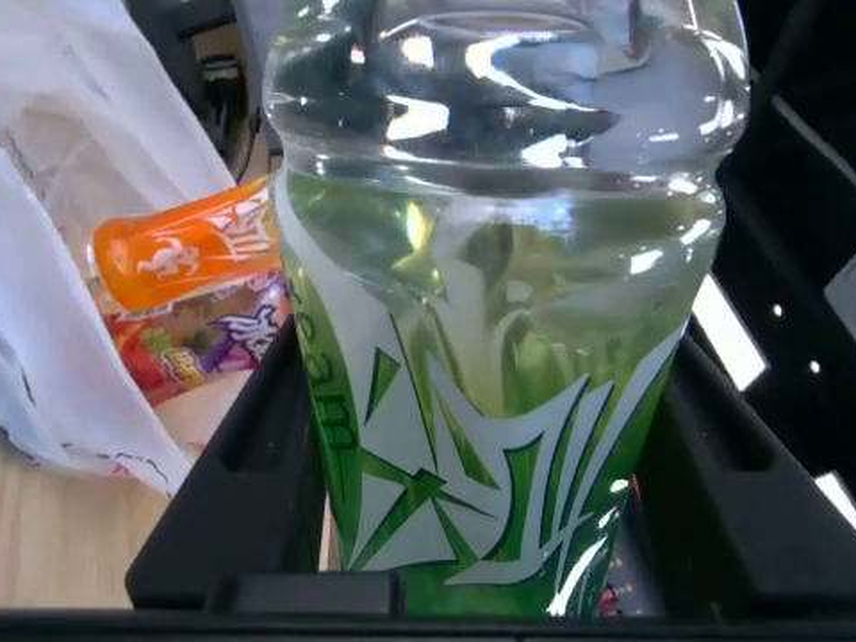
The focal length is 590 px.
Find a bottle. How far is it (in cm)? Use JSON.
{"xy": [455, 275], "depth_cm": 7.1}
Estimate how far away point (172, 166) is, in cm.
45.5
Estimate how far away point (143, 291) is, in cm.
39.6
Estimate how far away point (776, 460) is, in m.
0.081
